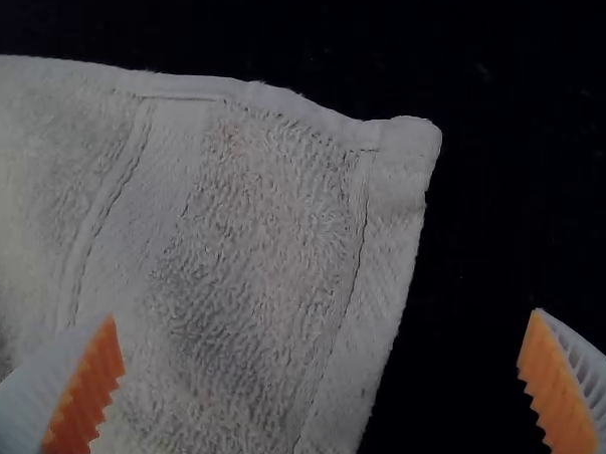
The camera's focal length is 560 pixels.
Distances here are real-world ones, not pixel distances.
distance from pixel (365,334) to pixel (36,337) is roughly 98 millimetres
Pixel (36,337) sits 146 millimetres from the camera.
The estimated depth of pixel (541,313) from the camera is 108 millimetres.
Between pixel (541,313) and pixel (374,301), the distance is 37 millimetres.
